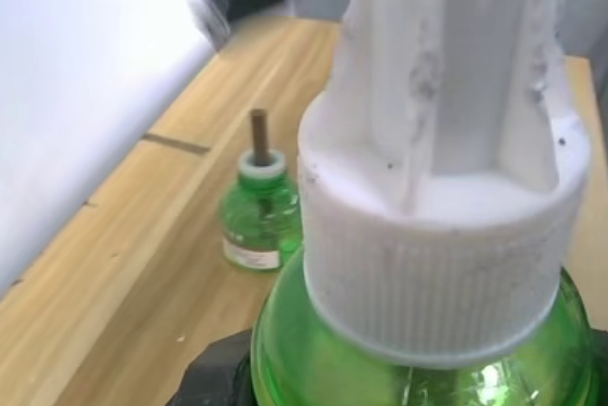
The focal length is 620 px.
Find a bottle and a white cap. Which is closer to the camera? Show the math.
Bottle: at (259, 209), depth: about 28.0 cm
White cap: at (444, 143), depth: about 5.4 cm
Depths: 5.4 < 28.0
Answer: white cap
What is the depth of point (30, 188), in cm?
31.6
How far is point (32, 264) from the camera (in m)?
0.284
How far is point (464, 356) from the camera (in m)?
0.061
